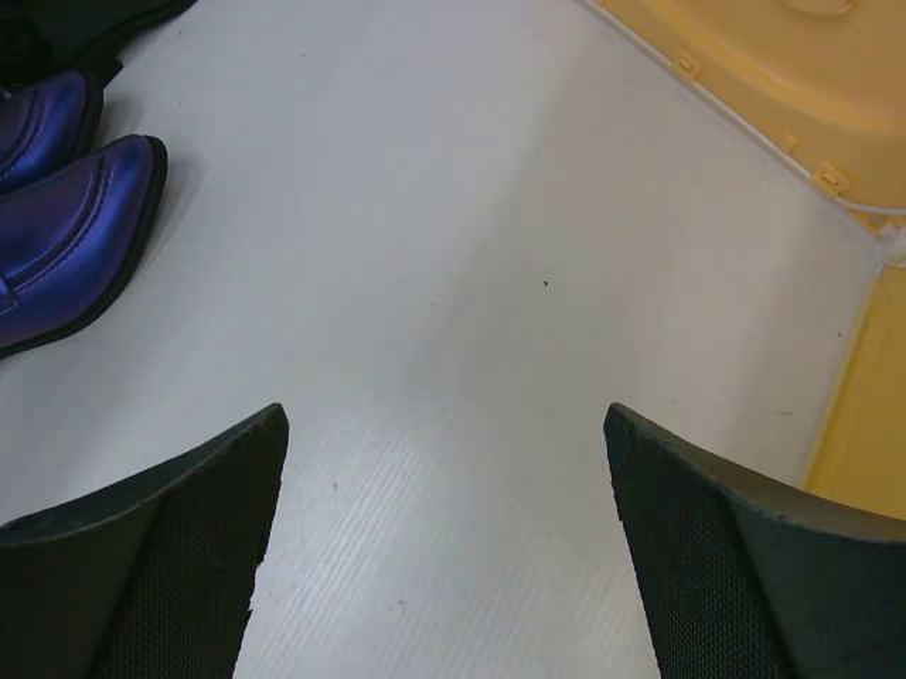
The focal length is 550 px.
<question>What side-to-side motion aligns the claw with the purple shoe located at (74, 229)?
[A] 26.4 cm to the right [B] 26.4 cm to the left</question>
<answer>B</answer>
